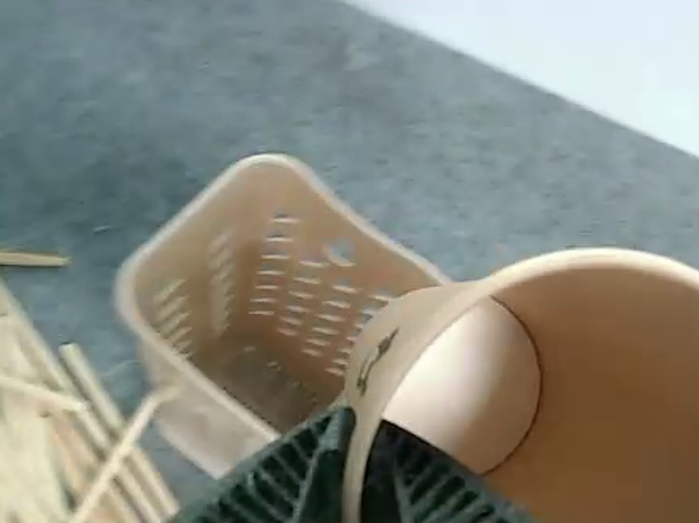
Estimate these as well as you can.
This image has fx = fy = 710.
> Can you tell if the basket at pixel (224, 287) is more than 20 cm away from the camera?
yes
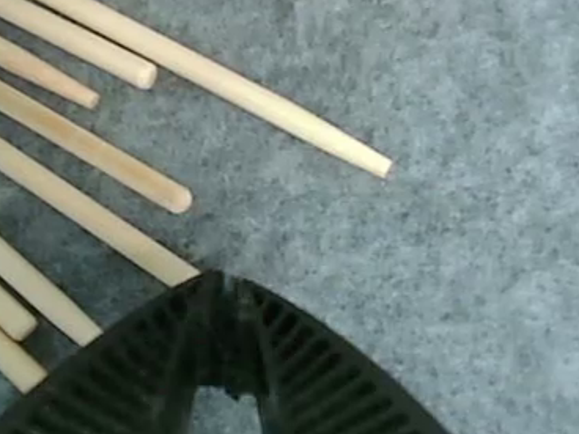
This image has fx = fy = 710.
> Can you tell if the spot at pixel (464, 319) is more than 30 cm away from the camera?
no
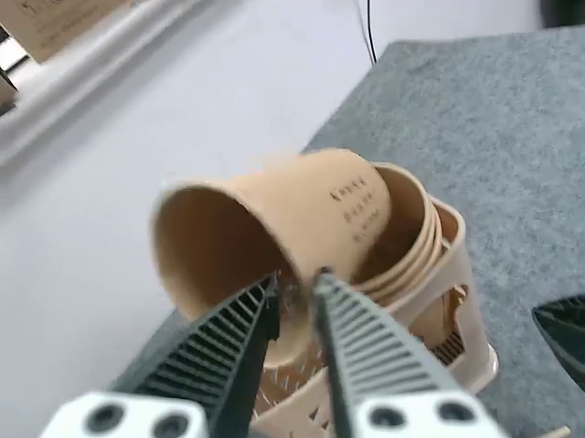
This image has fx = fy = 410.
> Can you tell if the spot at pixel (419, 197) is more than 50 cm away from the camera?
no
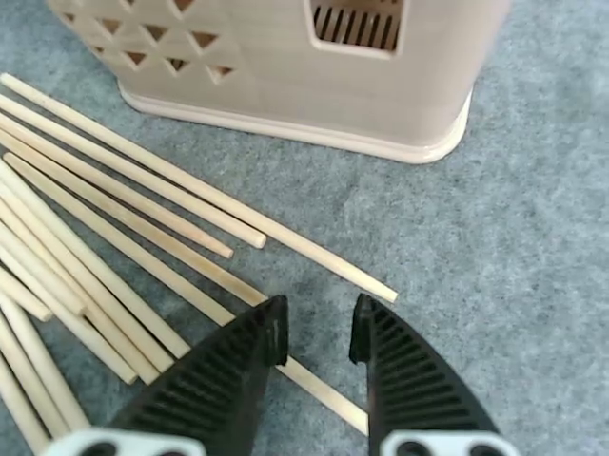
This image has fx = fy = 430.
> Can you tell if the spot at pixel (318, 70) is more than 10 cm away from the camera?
yes
